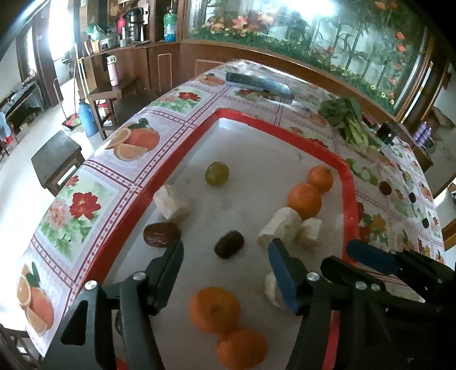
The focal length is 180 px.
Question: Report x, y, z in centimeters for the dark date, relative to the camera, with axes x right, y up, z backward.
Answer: (0.4, -3.9, -13.7)

